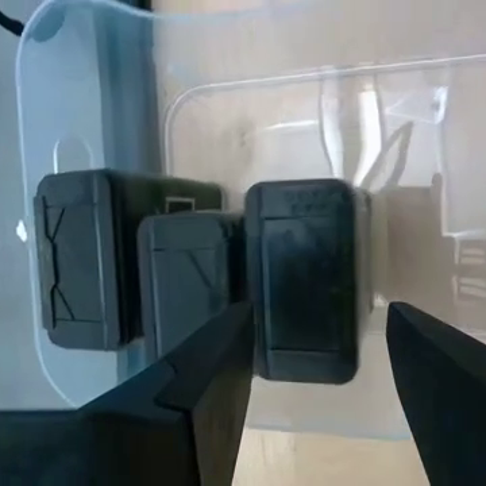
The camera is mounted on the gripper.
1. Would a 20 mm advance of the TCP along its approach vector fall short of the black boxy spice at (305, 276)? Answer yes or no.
no
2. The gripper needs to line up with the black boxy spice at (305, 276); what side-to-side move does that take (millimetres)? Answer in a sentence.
My estimate is 4 mm to the left.
